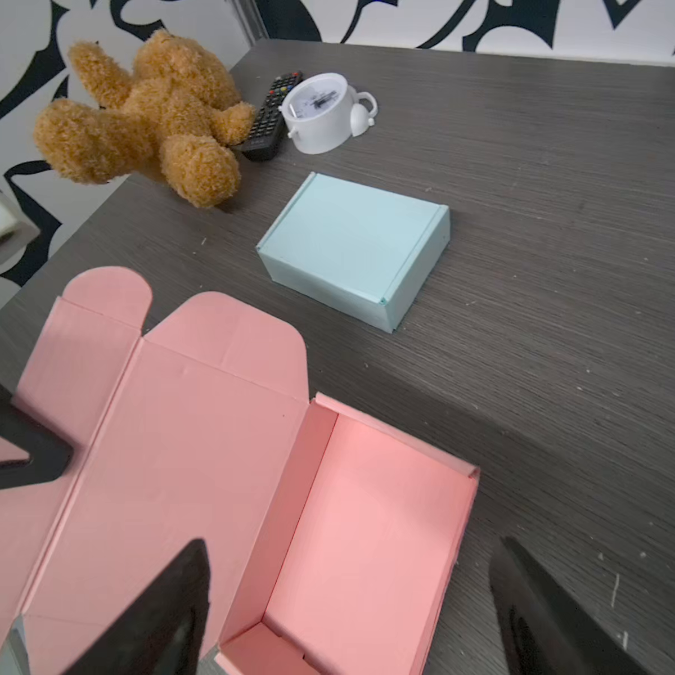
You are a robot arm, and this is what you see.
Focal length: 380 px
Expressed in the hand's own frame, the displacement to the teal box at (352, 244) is 0.3cm right, 0.9cm up and 26.9cm forward.
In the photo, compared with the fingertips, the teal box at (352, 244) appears higher.
